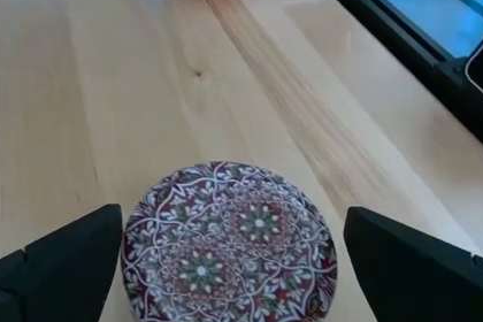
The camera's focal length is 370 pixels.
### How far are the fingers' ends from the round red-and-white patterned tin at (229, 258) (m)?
Approx. 0.011 metres

